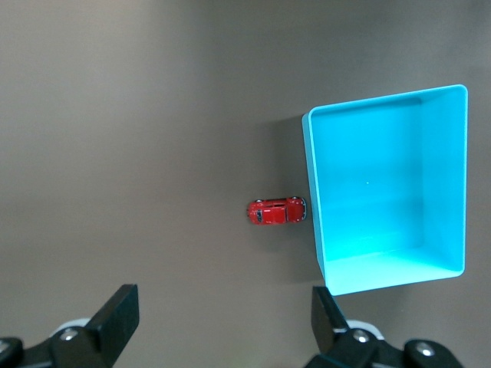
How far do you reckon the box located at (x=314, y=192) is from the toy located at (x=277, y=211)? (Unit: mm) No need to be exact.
My estimate is 79 mm.

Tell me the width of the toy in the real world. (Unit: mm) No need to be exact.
45 mm or so.

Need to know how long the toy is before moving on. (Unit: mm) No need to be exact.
My estimate is 109 mm.

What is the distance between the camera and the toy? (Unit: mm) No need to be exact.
The toy sits about 539 mm away.

